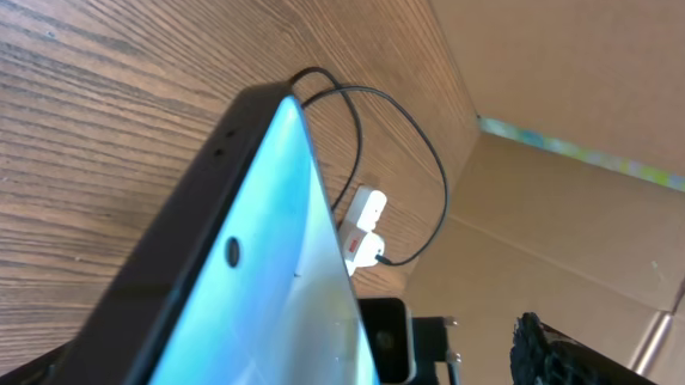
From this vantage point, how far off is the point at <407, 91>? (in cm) I'd say 56.5 cm.
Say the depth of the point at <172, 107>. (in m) I'd estimate 0.291 m.
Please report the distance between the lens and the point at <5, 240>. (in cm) Somewhere near 23.4 cm.
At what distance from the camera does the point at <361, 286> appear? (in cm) That's 70.4 cm.
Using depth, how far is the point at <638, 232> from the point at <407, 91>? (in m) Somewhere around 0.535 m.
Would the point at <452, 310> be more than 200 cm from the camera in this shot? no
